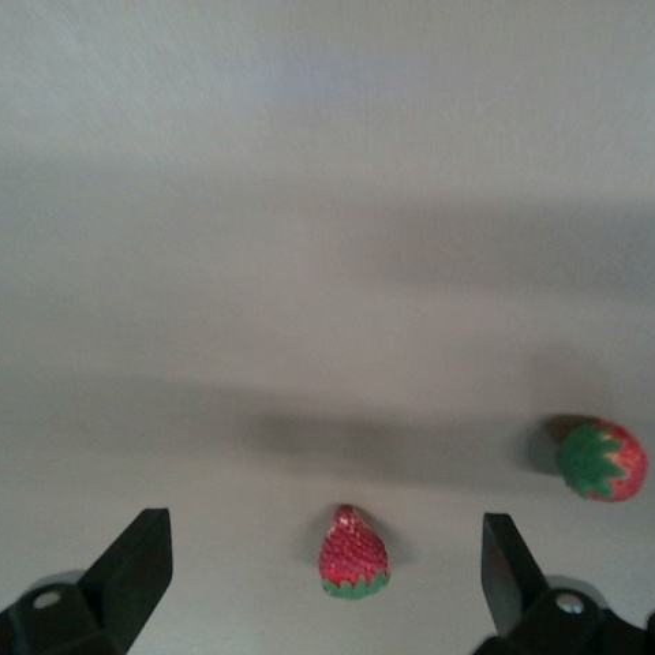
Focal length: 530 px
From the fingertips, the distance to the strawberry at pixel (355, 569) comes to 69 mm.
